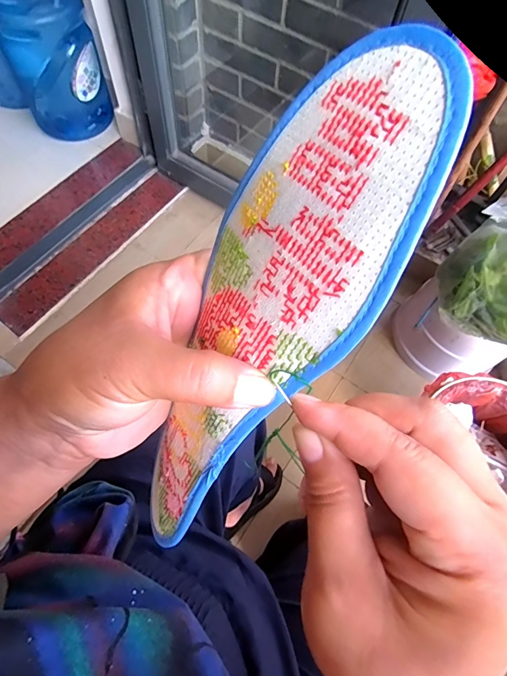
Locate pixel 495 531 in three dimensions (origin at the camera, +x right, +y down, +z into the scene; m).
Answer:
(0.069, 0.056, 0.110)

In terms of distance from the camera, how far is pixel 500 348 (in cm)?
96.5

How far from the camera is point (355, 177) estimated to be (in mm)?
117

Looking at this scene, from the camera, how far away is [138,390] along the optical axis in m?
0.137

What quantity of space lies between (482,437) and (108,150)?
1444mm

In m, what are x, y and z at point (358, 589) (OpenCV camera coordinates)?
(0.033, 0.079, 0.120)

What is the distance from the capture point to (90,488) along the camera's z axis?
38.7cm

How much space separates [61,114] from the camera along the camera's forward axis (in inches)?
49.49

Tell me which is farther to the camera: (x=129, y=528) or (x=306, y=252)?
(x=129, y=528)

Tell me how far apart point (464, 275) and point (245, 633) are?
74.0 centimetres

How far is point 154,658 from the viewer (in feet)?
0.740

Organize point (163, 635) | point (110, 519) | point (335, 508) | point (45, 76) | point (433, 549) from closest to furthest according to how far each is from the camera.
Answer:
point (433, 549) < point (335, 508) < point (163, 635) < point (110, 519) < point (45, 76)

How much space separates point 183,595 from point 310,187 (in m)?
0.318

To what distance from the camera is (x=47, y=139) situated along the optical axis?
1.345 m

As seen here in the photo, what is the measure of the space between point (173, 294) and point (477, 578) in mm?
145

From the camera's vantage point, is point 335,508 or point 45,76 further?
point 45,76

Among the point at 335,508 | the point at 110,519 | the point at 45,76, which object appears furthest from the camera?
the point at 45,76

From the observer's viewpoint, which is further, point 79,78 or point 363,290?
point 79,78

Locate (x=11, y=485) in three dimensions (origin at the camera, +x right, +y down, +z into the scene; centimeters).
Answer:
(-11.8, 7.2, 18.6)

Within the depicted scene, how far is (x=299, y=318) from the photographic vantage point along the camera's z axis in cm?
13.4

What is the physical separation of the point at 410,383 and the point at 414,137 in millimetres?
1042

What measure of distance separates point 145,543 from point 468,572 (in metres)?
0.305

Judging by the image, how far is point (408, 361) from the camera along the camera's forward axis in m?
1.065
